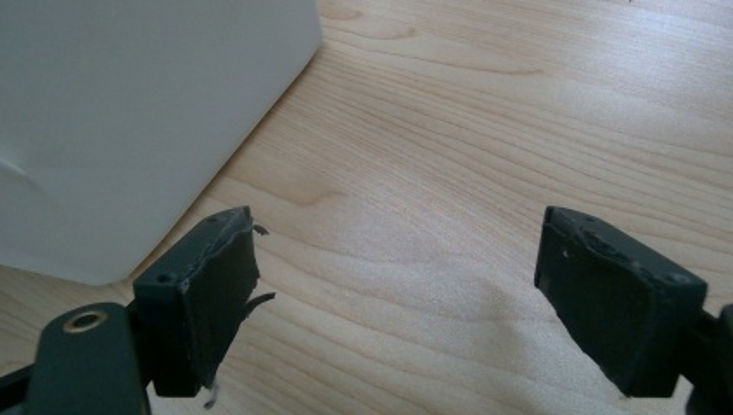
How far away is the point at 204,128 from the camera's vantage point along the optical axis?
150mm

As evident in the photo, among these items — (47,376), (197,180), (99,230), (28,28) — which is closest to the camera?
(47,376)

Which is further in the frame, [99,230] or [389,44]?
[389,44]

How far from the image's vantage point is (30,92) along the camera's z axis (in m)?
0.095

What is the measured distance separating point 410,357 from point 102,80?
13.1cm

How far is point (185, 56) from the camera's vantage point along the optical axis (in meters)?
0.129

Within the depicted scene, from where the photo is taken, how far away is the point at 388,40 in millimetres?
197

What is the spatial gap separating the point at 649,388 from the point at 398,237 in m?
0.095

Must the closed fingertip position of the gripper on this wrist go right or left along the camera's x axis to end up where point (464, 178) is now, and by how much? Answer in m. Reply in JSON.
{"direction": "right", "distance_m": 0.033}

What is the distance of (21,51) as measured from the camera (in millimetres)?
90

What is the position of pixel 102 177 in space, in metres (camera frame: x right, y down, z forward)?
(-0.086, -0.010, 0.121)

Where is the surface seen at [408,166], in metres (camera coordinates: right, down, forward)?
(0.019, -0.018, 0.165)

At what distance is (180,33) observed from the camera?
0.405 feet

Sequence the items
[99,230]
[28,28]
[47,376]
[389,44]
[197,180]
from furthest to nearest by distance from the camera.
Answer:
1. [389,44]
2. [197,180]
3. [99,230]
4. [28,28]
5. [47,376]

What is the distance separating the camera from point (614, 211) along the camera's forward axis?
0.145m

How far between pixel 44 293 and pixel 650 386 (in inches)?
8.39

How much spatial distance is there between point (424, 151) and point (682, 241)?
10.2cm

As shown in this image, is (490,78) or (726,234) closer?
(726,234)

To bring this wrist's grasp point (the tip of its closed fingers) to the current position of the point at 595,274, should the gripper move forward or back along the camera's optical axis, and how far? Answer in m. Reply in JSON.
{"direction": "back", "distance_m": 0.037}

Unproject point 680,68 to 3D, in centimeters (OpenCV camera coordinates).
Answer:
(14.1, -6.2, 16.7)

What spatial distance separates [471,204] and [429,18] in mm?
111

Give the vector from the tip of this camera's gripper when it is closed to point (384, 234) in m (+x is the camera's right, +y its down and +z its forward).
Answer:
(-0.001, 0.005, 0.041)

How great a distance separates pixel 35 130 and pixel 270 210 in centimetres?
8.3

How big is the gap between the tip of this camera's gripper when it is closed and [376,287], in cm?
4.1

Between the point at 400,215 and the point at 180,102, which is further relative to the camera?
the point at 400,215

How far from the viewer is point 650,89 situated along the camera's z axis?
165mm

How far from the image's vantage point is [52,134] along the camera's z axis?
0.103 meters
